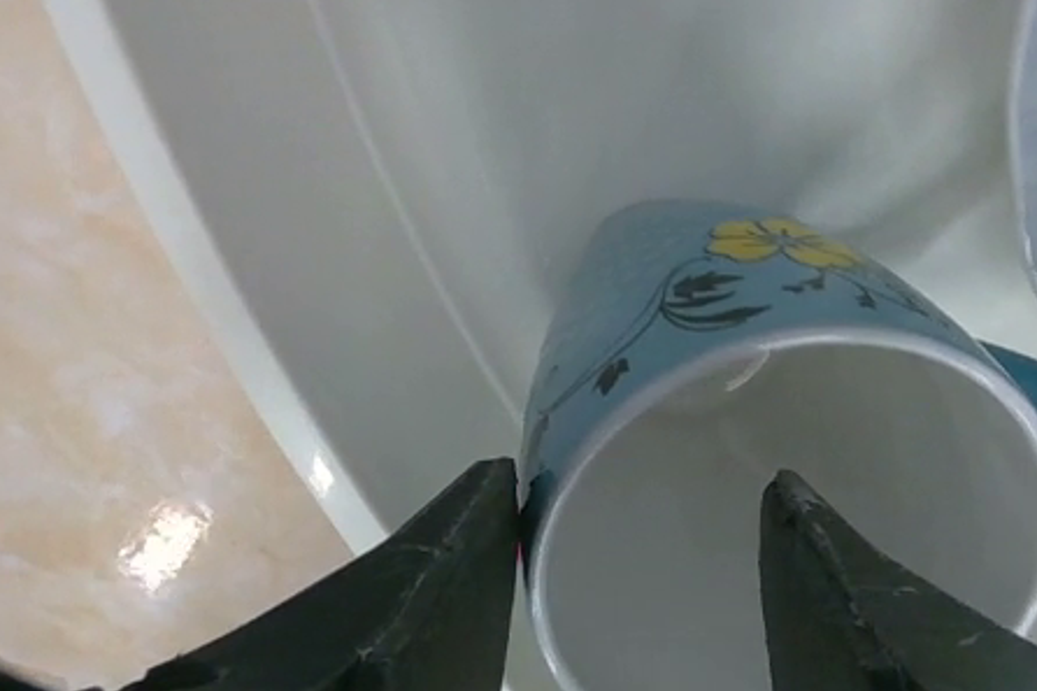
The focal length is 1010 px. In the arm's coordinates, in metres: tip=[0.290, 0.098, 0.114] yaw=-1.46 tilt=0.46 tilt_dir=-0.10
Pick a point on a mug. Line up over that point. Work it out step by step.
Mug: pixel (931, 405)
Where the gripper would land: (588, 281)
Gap right in the image ≈ 0.053 m
Gap up in the image ≈ 0.003 m
Image right, in the arm's axes = (cos(yaw), sin(yaw)) = (cos(-1.46), sin(-1.46)) = (0.111, -0.994)
Image up, in the arm's axes = (-sin(yaw), cos(yaw)) = (0.994, 0.111)
Move = gap right × image right + gap up × image up = 0.053 × (0.111, -0.994) + 0.003 × (0.994, 0.111) = (0.009, -0.052) m
New position = tip + move = (0.290, 0.098) + (0.009, -0.052) = (0.299, 0.046) m
Distance to move = √(0.009² + (-0.052)²) = 0.053 m
Lined up before the move (within 0.02 m)? 0.053 ≥ 0.02, so no
